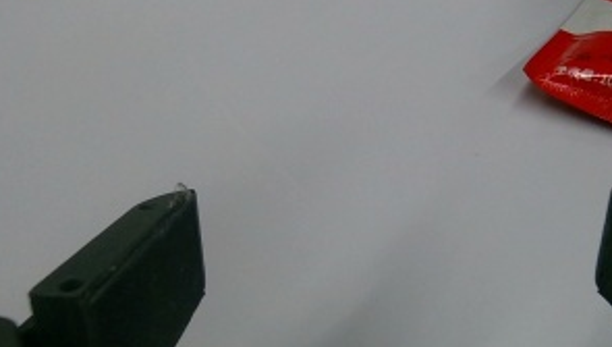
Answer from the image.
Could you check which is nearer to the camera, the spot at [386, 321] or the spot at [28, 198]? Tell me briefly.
The spot at [386, 321], I think.
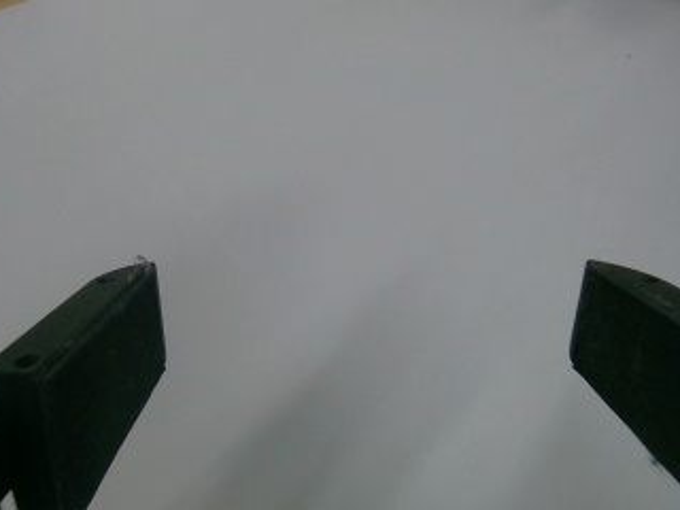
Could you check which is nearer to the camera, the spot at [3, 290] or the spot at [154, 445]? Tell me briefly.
The spot at [154, 445], I think.
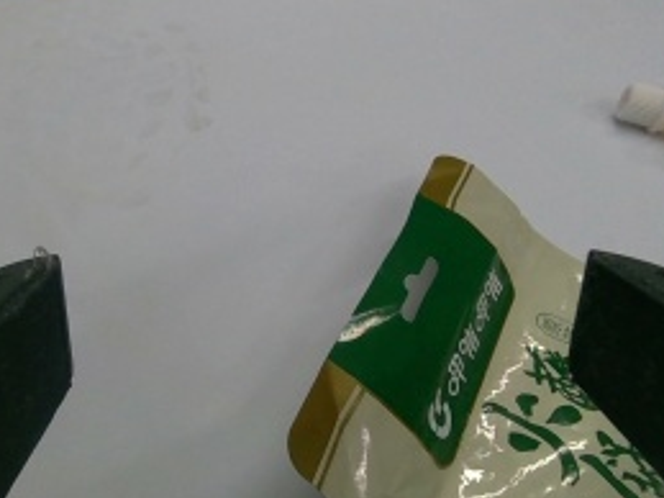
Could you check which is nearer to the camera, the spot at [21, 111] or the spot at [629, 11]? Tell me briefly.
The spot at [21, 111], I think.
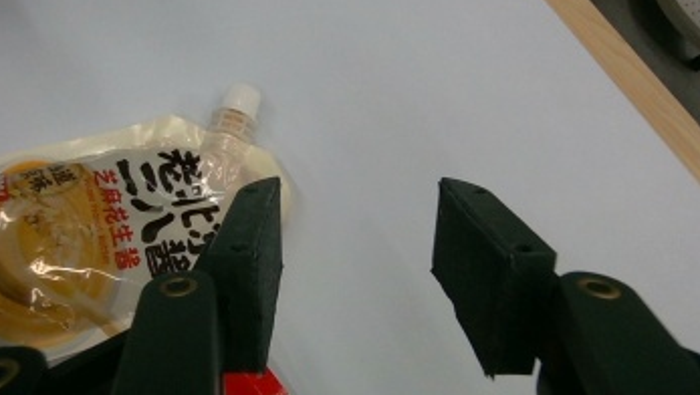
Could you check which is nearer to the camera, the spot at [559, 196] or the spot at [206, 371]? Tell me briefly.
The spot at [206, 371], I think.
